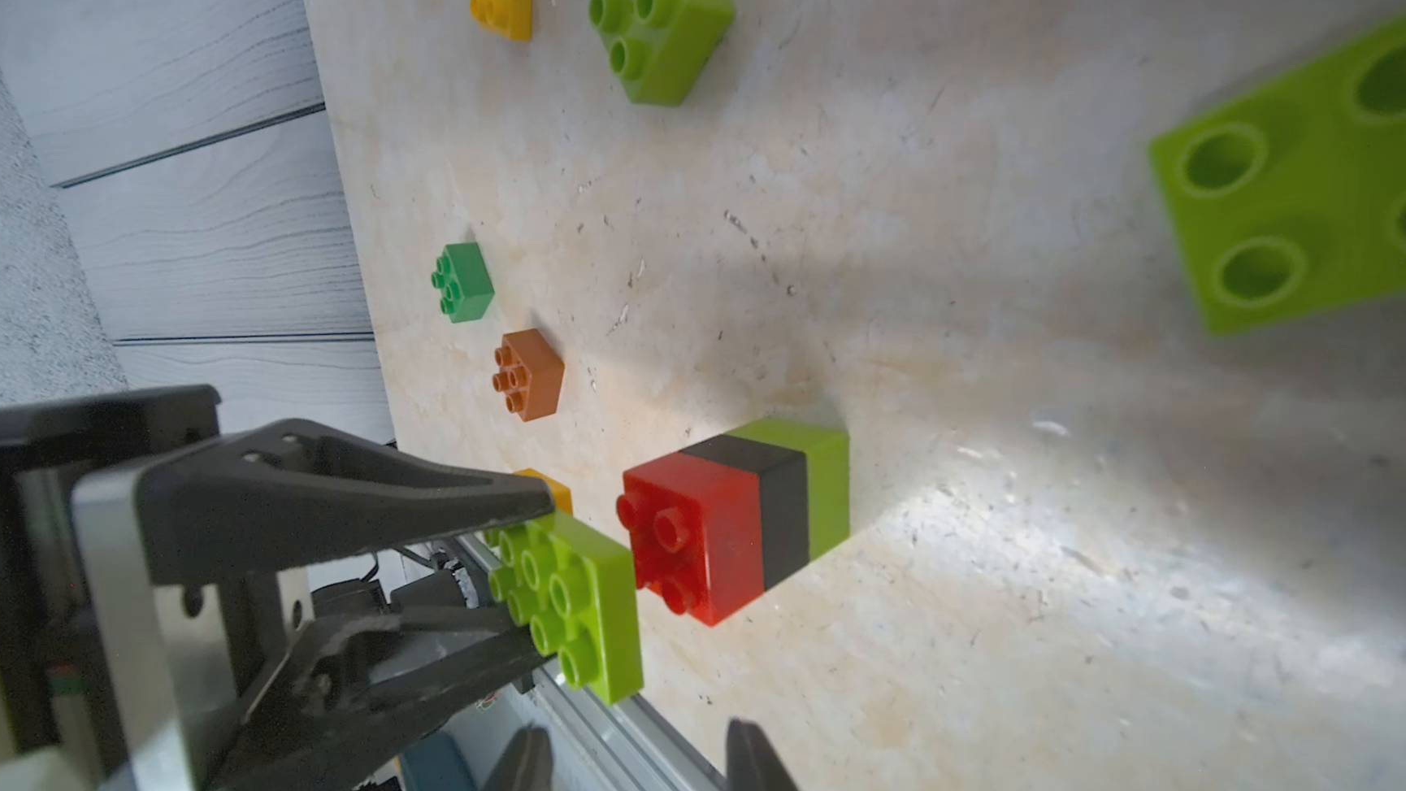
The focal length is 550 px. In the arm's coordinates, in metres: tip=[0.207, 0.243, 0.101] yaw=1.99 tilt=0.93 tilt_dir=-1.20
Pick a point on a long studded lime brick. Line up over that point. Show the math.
Long studded lime brick: pixel (589, 609)
Spot straight below the gripper: (919, 541)
Error right in the image ≈ -0.026 m
Error up in the image ≈ 0.005 m (as if seen from straight overhead; perspective puts the point's pixel below the landing spot)
Image right, in the arm's axes = (cos(yaw), sin(yaw)) = (cos(1.99), sin(1.99)) = (-0.407, 0.913)
Image up, in the arm's axes = (-sin(yaw), cos(yaw)) = (-0.913, -0.407)
Move = error right · image right + error up · image up = -0.026 · (-0.407, 0.913) + 0.005 · (-0.913, -0.407) = (0.006, -0.026) m
Goal = tip + move = (0.207, 0.243) + (0.006, -0.026) = (0.213, 0.217) m
Distance to move = √(0.006² + (-0.026)²) = 0.027 m
Lined up to begin with (within 0.02 m)? 0.027 ≥ 0.02, so no
